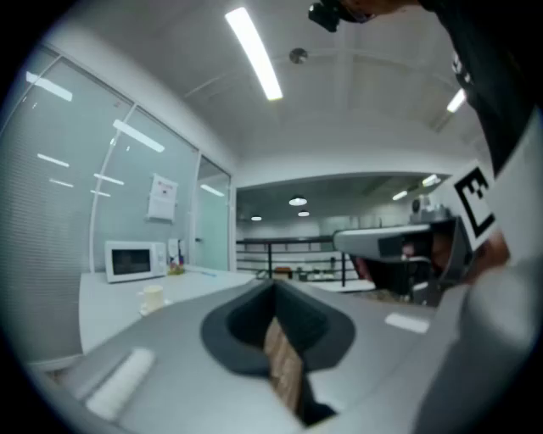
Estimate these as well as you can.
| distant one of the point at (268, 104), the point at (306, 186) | the point at (306, 186) |
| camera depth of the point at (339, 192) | 5.34 metres |
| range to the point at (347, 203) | 5.19 metres |
